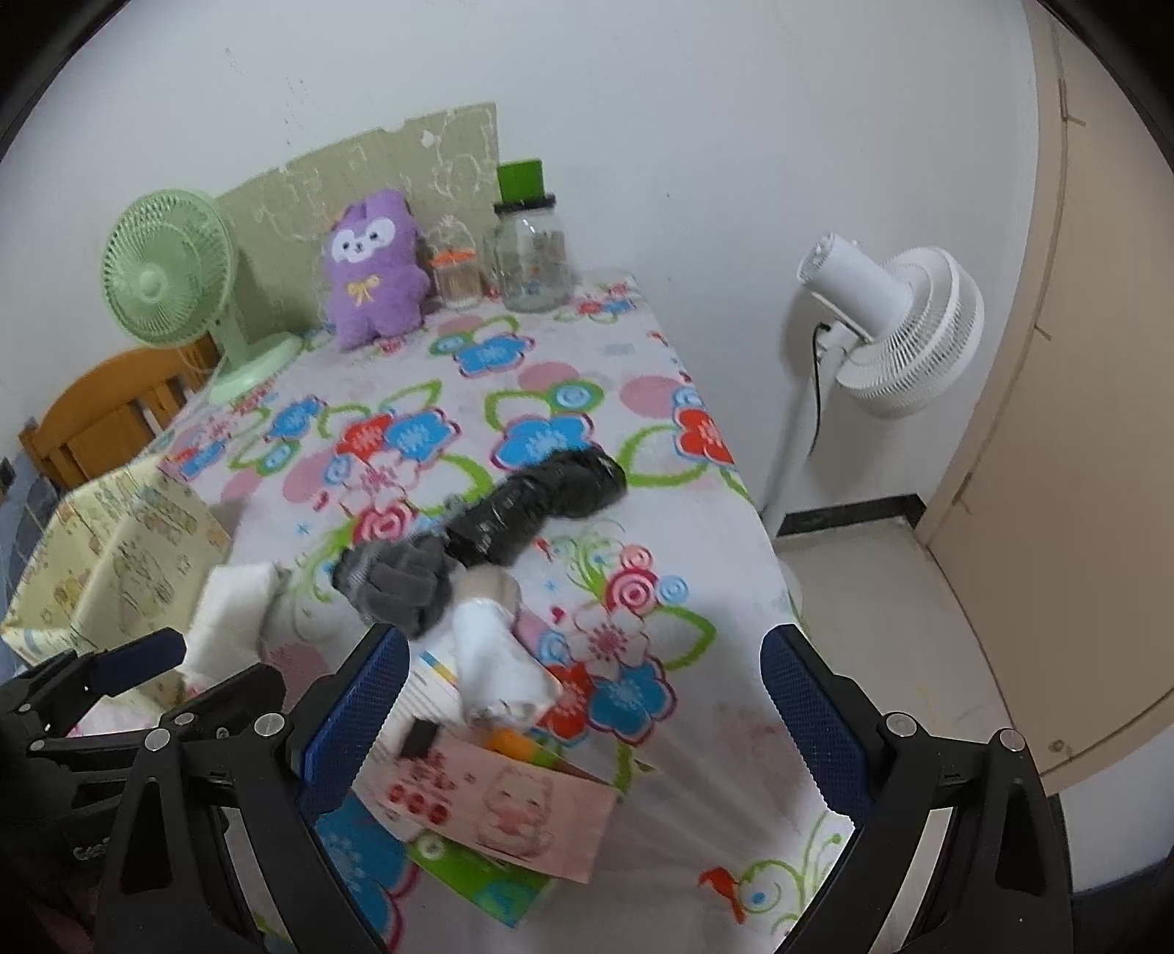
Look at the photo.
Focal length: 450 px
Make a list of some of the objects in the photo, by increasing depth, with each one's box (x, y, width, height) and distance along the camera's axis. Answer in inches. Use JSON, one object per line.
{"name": "green package", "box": [408, 831, 145, 97], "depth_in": 4.7}
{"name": "pink paper bag", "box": [382, 734, 234, 149], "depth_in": 5.1}
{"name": "white cloth", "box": [452, 598, 109, 132], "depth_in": 6.8}
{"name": "white cloth", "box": [178, 563, 102, 128], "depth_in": 7.4}
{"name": "gray cloth", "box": [332, 535, 121, 103], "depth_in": 8.3}
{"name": "black plastic bag", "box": [445, 446, 182, 121], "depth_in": 10.0}
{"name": "glass jar", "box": [484, 194, 89, 118], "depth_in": 17.9}
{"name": "white electric fan", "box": [760, 233, 224, 302], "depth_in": 17.9}
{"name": "purple plush toy", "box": [324, 189, 106, 161], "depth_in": 18.3}
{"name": "glass jar", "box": [431, 250, 51, 60], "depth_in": 20.2}

